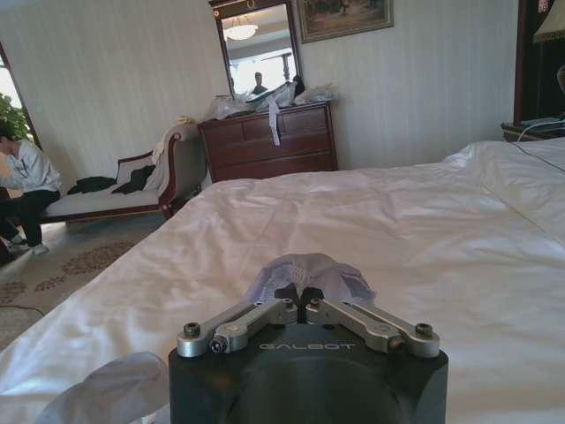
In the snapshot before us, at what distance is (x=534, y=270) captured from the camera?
567 millimetres

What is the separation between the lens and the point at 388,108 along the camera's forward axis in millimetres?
3237

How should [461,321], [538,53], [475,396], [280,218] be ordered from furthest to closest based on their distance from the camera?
[538,53] → [280,218] → [461,321] → [475,396]

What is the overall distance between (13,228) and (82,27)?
211.0 centimetres

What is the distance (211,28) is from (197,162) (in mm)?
1266

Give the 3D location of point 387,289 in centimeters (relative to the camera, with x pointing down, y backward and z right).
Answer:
(13.2, -60.3, 19.0)

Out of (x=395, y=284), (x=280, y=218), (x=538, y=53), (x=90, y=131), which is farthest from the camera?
(x=90, y=131)

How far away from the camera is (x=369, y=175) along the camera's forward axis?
4.558 feet

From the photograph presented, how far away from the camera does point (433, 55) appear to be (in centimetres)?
302.8

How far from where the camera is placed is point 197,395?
97 mm

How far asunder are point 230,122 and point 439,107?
190.8 centimetres

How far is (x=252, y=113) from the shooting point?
3020 mm

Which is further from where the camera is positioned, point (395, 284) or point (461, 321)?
point (395, 284)

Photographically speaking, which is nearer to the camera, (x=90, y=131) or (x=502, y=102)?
(x=502, y=102)

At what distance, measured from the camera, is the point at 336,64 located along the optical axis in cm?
318.2

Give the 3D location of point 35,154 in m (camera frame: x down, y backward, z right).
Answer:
(-0.602, -3.433, -2.434)

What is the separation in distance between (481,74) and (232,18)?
2.282m

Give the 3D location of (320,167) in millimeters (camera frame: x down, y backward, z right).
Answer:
(-410, -3032, 364)

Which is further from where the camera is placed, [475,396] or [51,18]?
[51,18]

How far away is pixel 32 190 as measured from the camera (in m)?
3.387

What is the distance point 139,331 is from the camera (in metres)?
0.602

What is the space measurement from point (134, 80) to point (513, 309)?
3873mm

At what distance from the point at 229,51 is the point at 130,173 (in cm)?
163.2
